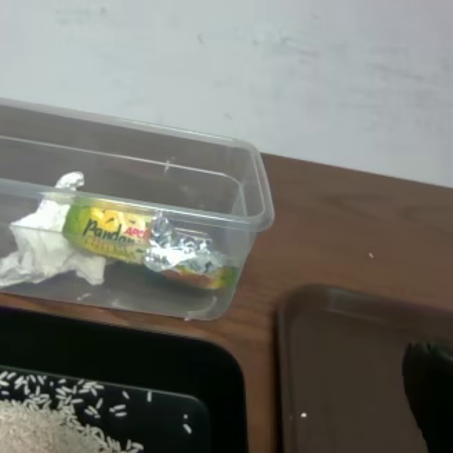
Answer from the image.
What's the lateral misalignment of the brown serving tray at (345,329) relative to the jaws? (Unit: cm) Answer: Roughly 12.1cm to the right.
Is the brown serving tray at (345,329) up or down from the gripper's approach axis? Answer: Go down.
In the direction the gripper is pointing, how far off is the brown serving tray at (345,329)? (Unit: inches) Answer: 7.9in more.
